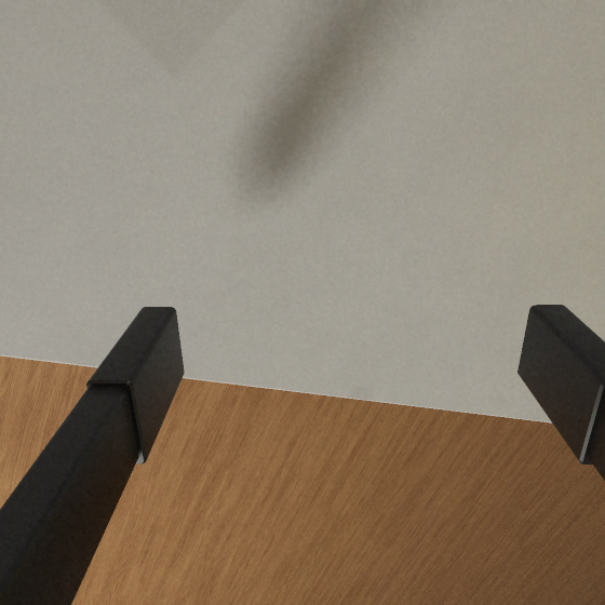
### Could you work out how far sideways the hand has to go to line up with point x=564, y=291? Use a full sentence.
For the fingers to line up with point x=564, y=291, the hand should shift 10.7 cm right.

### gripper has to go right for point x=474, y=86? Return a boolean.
true

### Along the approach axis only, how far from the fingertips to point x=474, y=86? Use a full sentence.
Counting only the direction the gripper points, point x=474, y=86 is ahead of the jaw tips by 5.9 cm.

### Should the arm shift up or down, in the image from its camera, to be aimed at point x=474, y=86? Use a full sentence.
Pointing the TCP at point x=474, y=86 means moving it in the image up.

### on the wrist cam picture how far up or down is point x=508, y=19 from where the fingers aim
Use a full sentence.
The up/down offset of point x=508, y=19 from the tool axis, in the gripper's frame, is 8.2 cm up.

